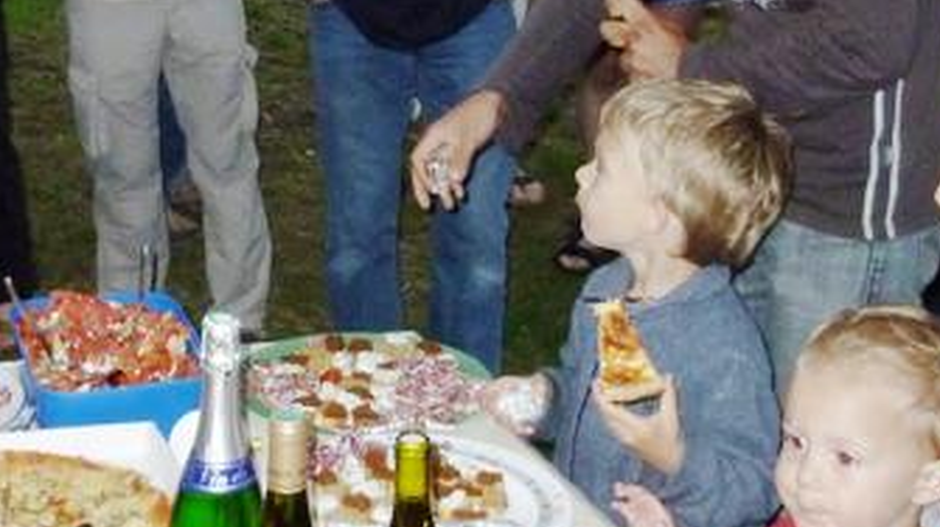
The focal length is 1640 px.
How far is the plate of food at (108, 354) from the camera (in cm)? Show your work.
Endpoints: (21, 363), (200, 363)
Real span ≈ 31.8 cm
Span in pixels = 200 - 21 = 179 px
Distance = focal length × real span / span in pixels = 1640 × 31.8 / 179 = 291.4 cm
